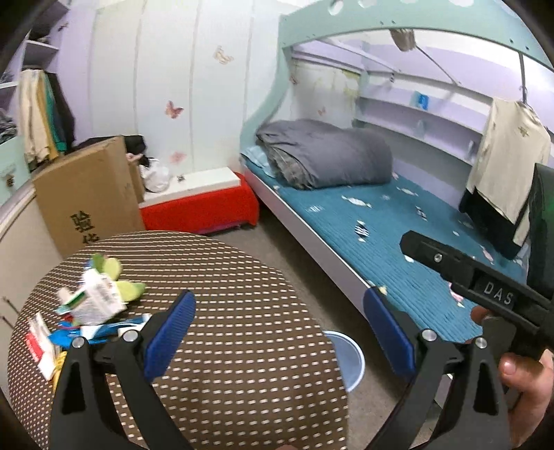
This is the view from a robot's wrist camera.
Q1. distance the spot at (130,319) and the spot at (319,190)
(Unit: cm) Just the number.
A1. 115.4

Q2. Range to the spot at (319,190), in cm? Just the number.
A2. 122.0

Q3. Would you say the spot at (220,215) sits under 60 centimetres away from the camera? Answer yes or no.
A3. No.

